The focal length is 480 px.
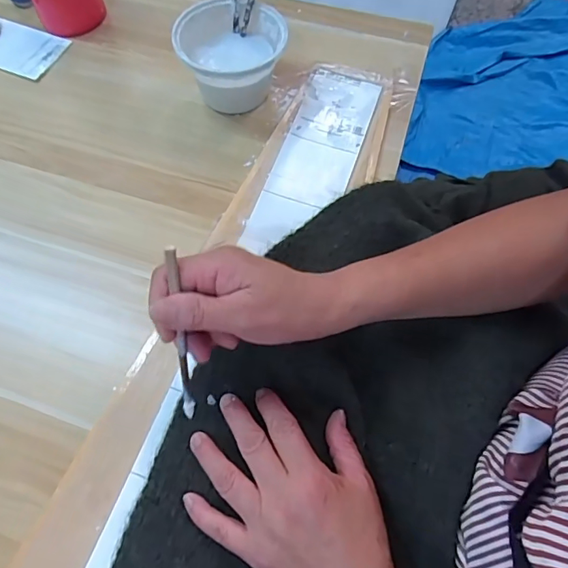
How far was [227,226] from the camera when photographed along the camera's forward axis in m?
0.45

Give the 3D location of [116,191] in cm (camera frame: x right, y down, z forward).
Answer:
(-16.8, -9.3, 47.1)

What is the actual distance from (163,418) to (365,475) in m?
0.15

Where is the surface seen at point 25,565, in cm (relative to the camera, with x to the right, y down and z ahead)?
(-17.7, 19.2, 33.6)

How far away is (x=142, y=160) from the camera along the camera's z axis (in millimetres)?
486

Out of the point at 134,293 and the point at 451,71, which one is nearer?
the point at 134,293

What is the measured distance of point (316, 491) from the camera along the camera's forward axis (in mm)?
316

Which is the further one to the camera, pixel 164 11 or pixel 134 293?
pixel 164 11

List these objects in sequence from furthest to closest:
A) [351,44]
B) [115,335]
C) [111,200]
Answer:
[351,44] > [111,200] > [115,335]

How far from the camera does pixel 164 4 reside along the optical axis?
58.7 centimetres

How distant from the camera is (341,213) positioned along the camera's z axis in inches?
17.48

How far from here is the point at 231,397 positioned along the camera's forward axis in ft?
1.23

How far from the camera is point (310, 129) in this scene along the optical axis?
495 millimetres

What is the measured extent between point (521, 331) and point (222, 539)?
0.27 metres

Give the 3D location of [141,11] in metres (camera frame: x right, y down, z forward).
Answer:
(-0.181, -0.345, 0.584)

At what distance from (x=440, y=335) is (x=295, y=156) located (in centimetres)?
22.5

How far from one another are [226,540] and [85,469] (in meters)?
0.12

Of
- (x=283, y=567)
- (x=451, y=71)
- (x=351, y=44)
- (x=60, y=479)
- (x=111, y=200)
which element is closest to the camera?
(x=283, y=567)

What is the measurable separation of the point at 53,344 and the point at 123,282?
0.08 meters

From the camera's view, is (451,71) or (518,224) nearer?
(518,224)

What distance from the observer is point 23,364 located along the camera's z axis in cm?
39.8

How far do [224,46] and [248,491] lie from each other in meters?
0.42

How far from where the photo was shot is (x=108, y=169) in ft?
1.58
